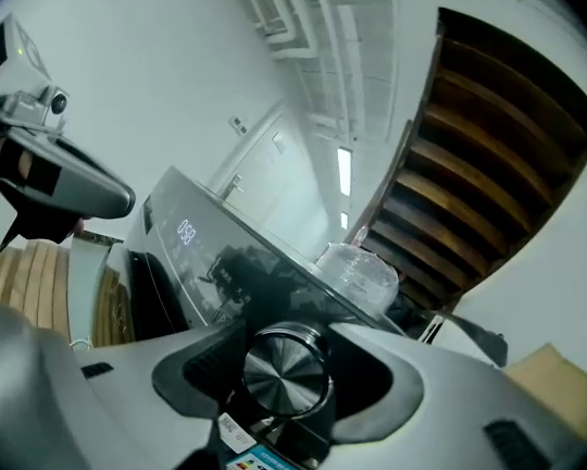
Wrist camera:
range offset the surface at (227, 229) behind the surface at (263, 269) = 2.8cm
nearer to lens (the surface at (389, 299) / the shiny round dial near (284, 375)) = the shiny round dial near (284, 375)
d(the shiny round dial near (284, 375), the surface at (389, 299)) = 98.5cm
estimated depth of the surface at (358, 109) = 136.3cm
distance between the surface at (227, 229) and the surface at (263, 269) = 5.9cm
distance between the surface at (358, 109) and the surface at (319, 292) = 189.8cm
depth order the surface at (365, 136) vs the surface at (151, 242) - farther = the surface at (365, 136)
